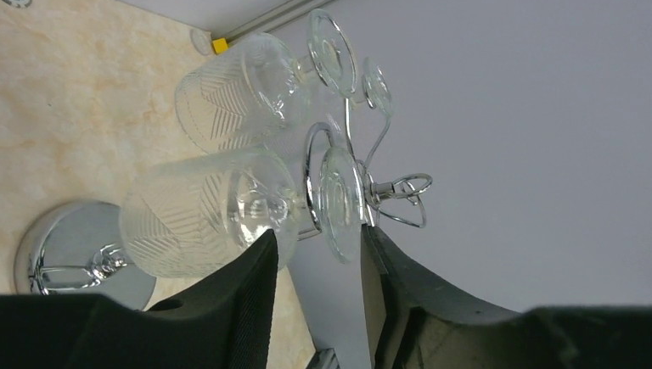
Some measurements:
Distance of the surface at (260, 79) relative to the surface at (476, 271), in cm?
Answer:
63.9 centimeters
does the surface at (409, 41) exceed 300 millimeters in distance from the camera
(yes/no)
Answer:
yes
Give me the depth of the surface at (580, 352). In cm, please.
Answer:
3.1 centimeters
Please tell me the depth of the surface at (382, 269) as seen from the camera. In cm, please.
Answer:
9.7 centimeters
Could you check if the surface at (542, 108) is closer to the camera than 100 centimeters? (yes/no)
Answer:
yes
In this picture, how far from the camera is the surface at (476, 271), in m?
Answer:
0.715 meters
